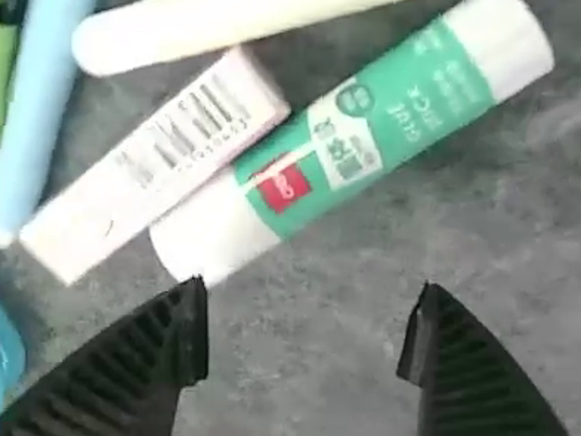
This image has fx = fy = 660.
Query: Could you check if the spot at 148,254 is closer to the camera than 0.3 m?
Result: yes
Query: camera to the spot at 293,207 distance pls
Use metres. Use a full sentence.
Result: In camera coordinates, the spot at 293,207 has a depth of 0.132 m.
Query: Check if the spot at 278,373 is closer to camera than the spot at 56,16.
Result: no
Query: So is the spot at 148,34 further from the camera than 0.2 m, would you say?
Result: no
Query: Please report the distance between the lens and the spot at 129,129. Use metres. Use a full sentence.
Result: Measured from the camera, the spot at 129,129 is 0.139 m away.
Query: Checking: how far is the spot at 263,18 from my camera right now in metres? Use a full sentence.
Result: The depth at the spot at 263,18 is 0.123 m.
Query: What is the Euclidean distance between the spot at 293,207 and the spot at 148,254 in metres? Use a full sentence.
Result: The direct distance between the spot at 293,207 and the spot at 148,254 works out to 0.041 m.
